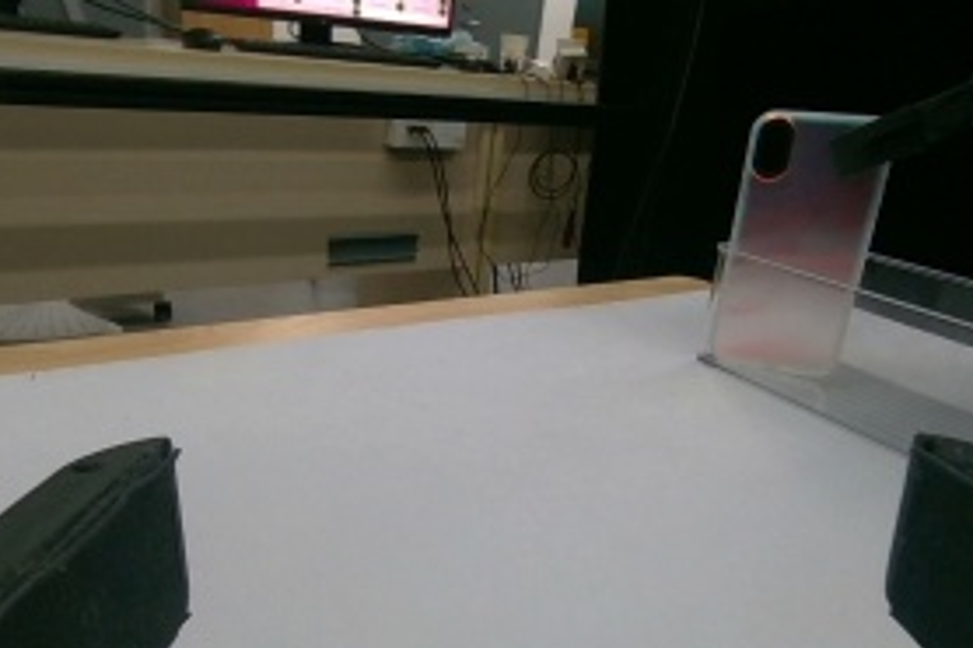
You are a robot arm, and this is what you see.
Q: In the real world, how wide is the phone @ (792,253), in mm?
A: About 78 mm
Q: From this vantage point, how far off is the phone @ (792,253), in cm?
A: About 44.5 cm
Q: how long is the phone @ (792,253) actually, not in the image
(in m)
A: About 0.143 m
